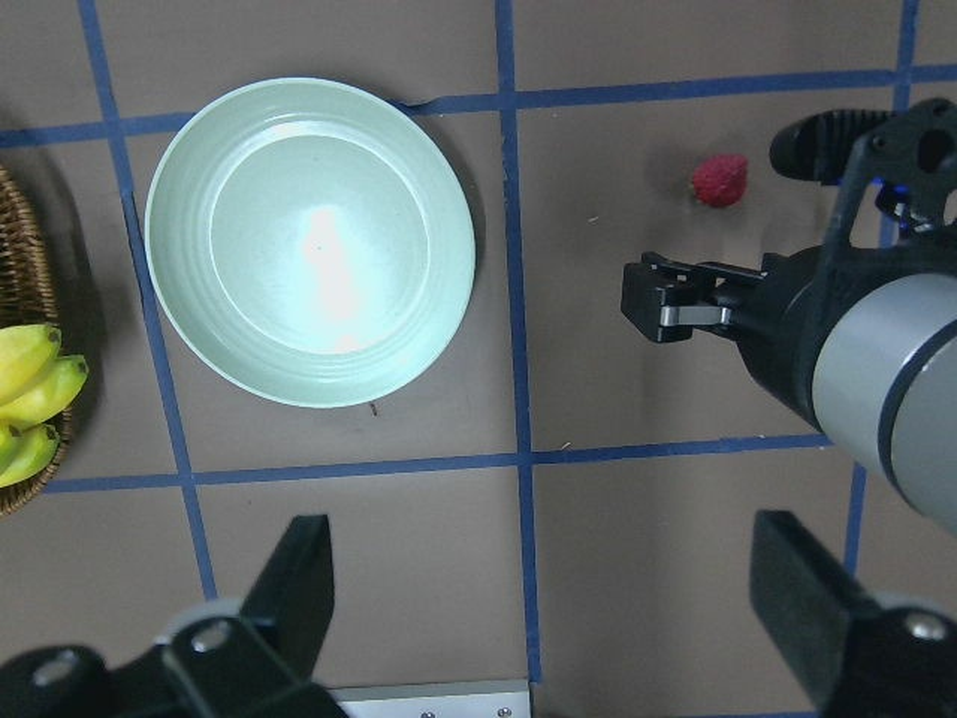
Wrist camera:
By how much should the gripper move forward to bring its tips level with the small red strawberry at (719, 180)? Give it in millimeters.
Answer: 277
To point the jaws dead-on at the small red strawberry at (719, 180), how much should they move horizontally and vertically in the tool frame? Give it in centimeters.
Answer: right by 12, up by 9
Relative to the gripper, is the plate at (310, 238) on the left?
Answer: Yes
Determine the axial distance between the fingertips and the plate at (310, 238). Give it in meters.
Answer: 0.29
